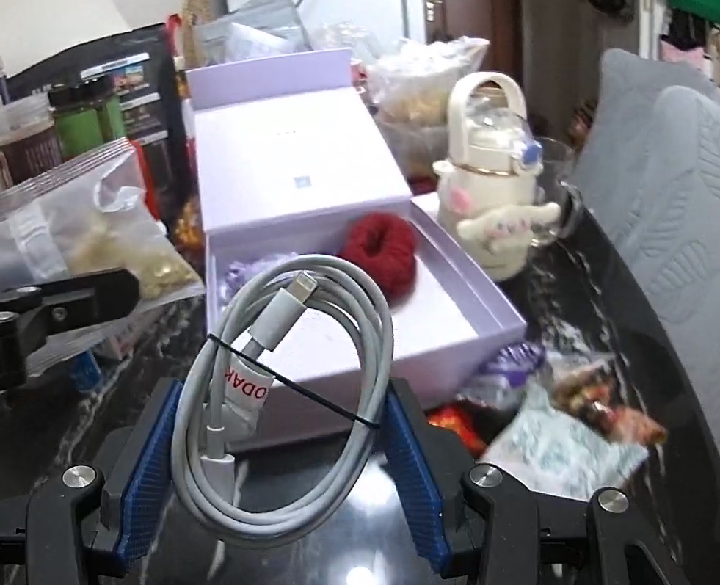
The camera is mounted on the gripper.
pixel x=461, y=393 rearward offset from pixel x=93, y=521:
10.0 inches.
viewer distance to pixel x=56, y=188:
5.7 inches.
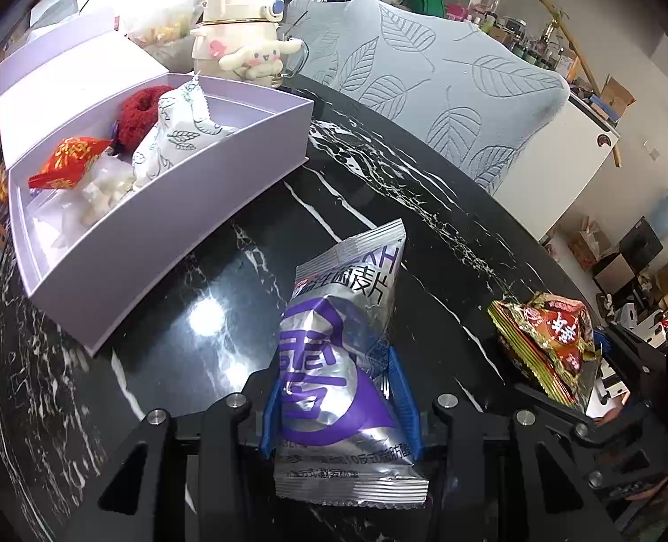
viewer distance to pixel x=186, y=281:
5.4 inches.
